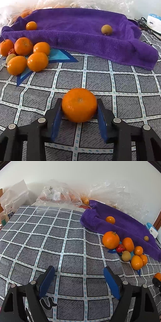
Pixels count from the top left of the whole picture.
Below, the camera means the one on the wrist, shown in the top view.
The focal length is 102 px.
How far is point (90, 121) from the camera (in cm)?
10.7
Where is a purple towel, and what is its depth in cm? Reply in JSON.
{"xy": [85, 34], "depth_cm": 16.5}
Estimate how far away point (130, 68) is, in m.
0.162
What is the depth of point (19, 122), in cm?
10.3
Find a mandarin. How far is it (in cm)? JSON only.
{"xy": [79, 104], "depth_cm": 9.8}
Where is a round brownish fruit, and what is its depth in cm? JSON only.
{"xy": [106, 29], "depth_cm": 21.6}
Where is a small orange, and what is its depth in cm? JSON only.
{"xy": [31, 25], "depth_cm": 23.8}
